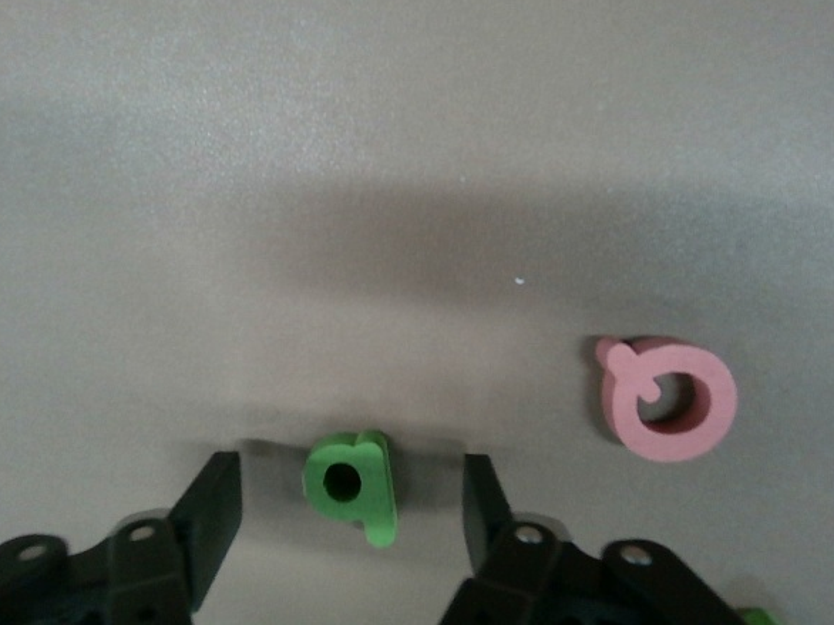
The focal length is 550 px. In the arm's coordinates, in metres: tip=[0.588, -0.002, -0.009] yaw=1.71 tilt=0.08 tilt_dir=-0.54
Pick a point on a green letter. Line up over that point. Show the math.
Green letter: pixel (350, 487)
Going straight down, the gripper lands at: (349, 497)
Gap right in the image: about 0.001 m
Gap up in the image: about 0.006 m
Image right, in the arm's axes = (cos(yaw), sin(yaw)) = (cos(1.71), sin(1.71)) = (-0.139, 0.990)
Image up, in the arm's axes = (-sin(yaw), cos(yaw)) = (-0.990, -0.139)
Move = gap right * image right + gap up * image up = 0.001 * (-0.139, 0.990) + 0.006 * (-0.990, -0.139) = (-0.006, 0.000) m
Target = tip + move = (0.588, -0.002) + (-0.006, 0.000) = (0.582, -0.002) m
Length of the move = sqrt((-0.006)^2 + 0.000^2) = 0.006 m
Lined up before moving (within 0.02 m)? 0.006 < 0.02, so yes
